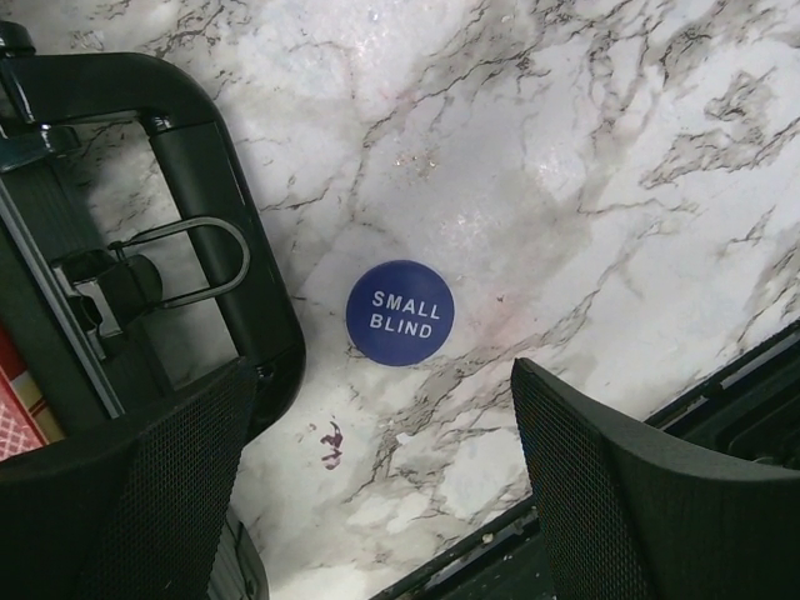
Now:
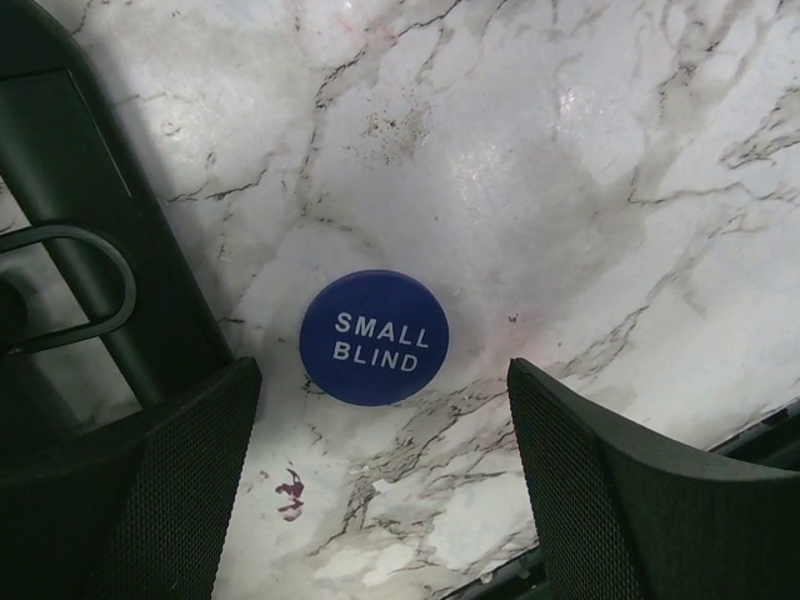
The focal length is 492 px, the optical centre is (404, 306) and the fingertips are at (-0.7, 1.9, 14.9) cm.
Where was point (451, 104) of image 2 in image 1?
[453, 145]
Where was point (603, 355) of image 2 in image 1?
[569, 329]
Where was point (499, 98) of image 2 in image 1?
[484, 141]
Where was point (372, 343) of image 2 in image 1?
[399, 315]
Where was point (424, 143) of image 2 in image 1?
[435, 171]
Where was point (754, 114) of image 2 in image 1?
[658, 151]
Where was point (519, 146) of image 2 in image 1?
[499, 173]
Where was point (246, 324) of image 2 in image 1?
[308, 301]
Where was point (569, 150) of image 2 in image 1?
[533, 176]
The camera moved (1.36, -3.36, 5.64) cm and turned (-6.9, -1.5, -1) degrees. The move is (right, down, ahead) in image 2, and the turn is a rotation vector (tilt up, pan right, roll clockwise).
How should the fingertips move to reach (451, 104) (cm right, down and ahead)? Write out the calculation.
Match in image 1: (453, 145)
Lens distortion: small
Corrected for the turn = (453, 145) rotated by (6.9, 1.5, 1) degrees = (472, 77)
Shift in y = 77 − 104 = -27 px
Pixels from centre = 77 − 306 = -229 px
Depth = (focal length × move down − pixels from centre × move ahead) / shift = (492 × (-3.36) − (-229) × 5.64) / (-27) = (-1653.12 − (-1291.56)) / (-27) = -361.56 / (-27) = 13.4 cm
Right of the camera = (x − centre x) × depth / focal length = (451 − 404) × 13.4 / 492 = 1.3 cm
Down from the camera = (y − centre y) × depth / focal length = (104 − 306) × 13.4 / 492 = -5.5 cm
Offset = (right, down, depth) − fingertips = (1.3, -5.5, 13.4) − (-0.7, 1.9, 14.9) = (2.0, -7.4, -1.5) cm
Between the fingers? no
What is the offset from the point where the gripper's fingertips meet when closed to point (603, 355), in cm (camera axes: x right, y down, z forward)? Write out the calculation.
Match in image 1: (569, 329)
Lens distortion: small
Corrected for the turn = (569, 329) rotated by (6.9, 1.5, 1) degrees = (584, 273)
Shift in y = 273 − 355 = -82 px
Pixels from centre = 273 − 306 = -33 px
Depth = (focal length × move down − pixels from centre × move ahead) / shift = (492 × (-3.36) − (-33) × 5.64) / (-82) = (-1653.12 − (-186.12)) / (-82) = -1467 / (-82) = 17.9 cm
Right of the camera = (x − centre x) × depth / focal length = (603 − 404) × 17.9 / 492 = 7.2 cm
Down from the camera = (y − centre y) × depth / focal length = (355 − 306) × 17.9 / 492 = 1.8 cm
Offset = (right, down, depth) − fingertips = (7.2, 1.8, 17.9) − (-0.7, 1.9, 14.9) = (7.9, -0.1, 3.0) cm
Between the fingers? no
